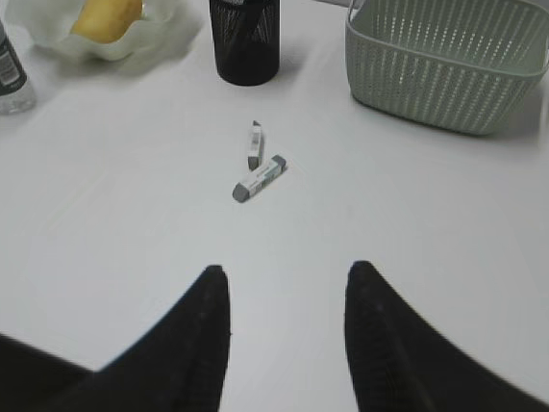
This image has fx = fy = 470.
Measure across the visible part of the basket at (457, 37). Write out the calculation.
Real size ≈ 18.6 cm
Opposite edges: (346, 32), (541, 77)
Size in the image = √((541 − 346)² + (77 − 32)²) = 200 px
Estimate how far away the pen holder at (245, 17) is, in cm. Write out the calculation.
Real size ≈ 7.4 cm
Opposite edges: (213, 37), (279, 37)
Size in the image = 279 − 213 = 66 px
Distance from the camera = focal length × real size / size in the image = 470 × 7.4 / 66 = 52.7 cm
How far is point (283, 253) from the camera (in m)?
0.407
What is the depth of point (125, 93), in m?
0.532
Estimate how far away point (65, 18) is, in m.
0.597
